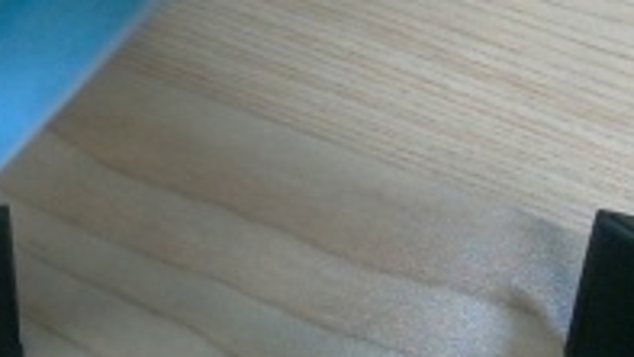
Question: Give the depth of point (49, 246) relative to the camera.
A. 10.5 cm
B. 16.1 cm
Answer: A

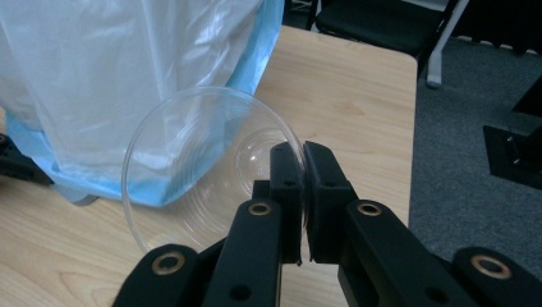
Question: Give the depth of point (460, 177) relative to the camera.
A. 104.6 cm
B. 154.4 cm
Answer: A

